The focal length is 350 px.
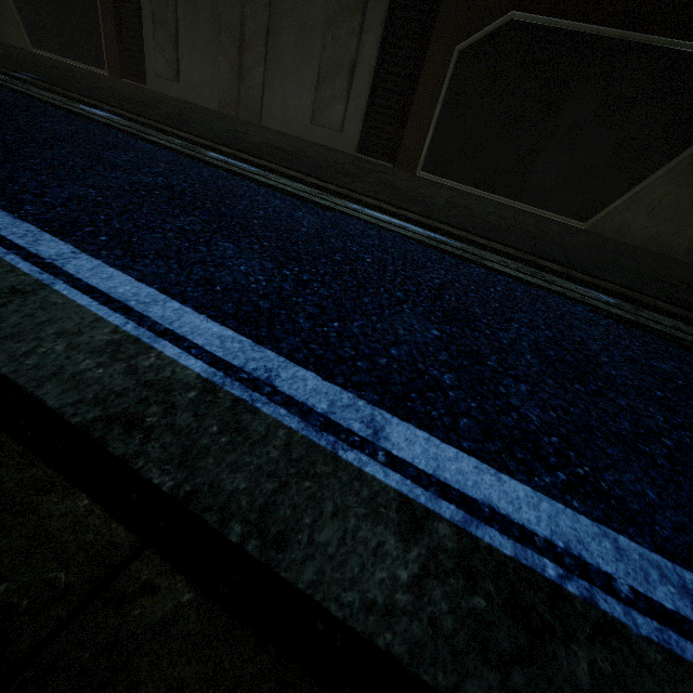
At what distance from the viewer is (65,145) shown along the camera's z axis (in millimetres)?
3549

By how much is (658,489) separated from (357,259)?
88.4 inches

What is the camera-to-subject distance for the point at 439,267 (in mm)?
3133

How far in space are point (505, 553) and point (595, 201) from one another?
903 cm

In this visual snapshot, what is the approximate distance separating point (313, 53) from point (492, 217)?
6727mm

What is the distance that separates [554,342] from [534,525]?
1609 millimetres

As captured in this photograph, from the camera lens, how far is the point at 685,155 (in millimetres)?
6633

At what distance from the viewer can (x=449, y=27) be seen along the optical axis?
739 centimetres

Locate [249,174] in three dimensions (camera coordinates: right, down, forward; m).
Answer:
(-1.25, -2.21, 4.46)

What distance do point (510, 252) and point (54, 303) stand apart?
434 cm

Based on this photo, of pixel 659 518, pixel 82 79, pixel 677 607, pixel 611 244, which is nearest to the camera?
pixel 677 607

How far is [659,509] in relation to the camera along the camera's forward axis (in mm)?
1324

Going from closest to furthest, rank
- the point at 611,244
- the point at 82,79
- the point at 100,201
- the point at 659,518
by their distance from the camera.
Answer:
1. the point at 659,518
2. the point at 100,201
3. the point at 611,244
4. the point at 82,79

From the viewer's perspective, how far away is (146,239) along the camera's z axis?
86.4 inches

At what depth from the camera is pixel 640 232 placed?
7406mm

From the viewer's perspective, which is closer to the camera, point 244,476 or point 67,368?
point 244,476

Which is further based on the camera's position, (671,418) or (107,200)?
(107,200)

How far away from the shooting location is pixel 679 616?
3.27 ft

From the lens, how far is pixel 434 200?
19.7 feet

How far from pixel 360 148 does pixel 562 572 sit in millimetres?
10161

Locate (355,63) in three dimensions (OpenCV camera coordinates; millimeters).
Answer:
(224, -6882, 8422)

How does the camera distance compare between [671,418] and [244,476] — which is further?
[671,418]

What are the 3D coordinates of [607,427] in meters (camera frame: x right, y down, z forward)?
(1.28, 0.39, 1.69)
